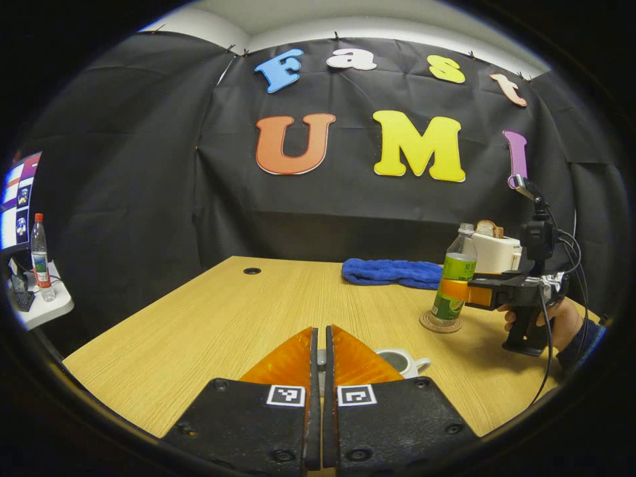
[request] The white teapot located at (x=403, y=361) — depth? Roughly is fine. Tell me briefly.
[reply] Depth: 17 cm.
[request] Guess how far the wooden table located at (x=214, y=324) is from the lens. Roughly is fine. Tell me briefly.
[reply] Looks like 31 cm.
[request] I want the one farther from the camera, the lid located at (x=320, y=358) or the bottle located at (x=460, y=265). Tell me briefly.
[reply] Looks like the bottle.
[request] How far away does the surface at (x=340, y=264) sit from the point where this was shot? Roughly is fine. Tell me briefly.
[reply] It's roughly 70 cm from the lens.
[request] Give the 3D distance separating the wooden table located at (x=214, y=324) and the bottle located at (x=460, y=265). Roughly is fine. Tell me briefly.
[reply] Best guess: 42 cm.
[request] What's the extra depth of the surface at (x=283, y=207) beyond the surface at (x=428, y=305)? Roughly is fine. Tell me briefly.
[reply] About 32 cm.
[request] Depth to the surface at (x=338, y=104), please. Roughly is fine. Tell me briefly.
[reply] Its depth is about 66 cm.
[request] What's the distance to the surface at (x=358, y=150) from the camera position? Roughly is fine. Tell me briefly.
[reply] Around 66 cm.
